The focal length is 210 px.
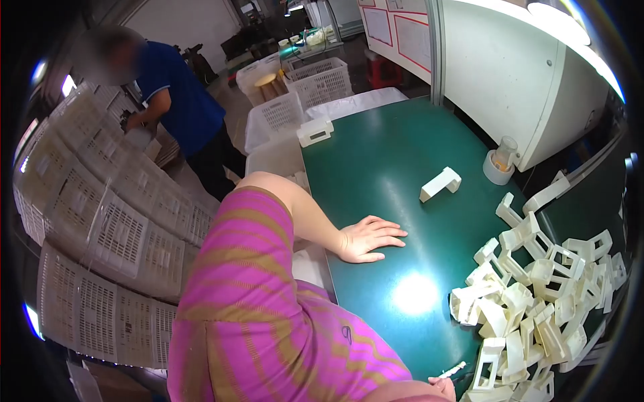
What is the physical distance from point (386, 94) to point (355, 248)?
3.140 feet

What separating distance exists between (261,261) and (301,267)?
419mm

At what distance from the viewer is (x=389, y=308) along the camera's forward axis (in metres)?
0.37

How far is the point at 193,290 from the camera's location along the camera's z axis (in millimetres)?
113

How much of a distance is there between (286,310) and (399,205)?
41.9 centimetres

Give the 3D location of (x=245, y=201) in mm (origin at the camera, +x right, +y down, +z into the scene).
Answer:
(-85, -5, 209)

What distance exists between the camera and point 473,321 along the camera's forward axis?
0.26 metres

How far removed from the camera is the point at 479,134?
1.675 ft

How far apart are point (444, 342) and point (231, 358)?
1.339ft

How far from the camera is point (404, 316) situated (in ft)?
1.16

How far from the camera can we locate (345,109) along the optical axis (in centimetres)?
100.9

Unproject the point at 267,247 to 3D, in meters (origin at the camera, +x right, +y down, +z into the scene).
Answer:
(-0.049, 0.036, 0.169)

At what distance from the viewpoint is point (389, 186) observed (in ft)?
1.72

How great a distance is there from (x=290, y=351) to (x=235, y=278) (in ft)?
0.21

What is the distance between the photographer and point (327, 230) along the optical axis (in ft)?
1.29

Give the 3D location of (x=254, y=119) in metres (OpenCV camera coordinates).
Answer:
(-0.467, -0.572, 1.225)

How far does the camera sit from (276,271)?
0.515ft
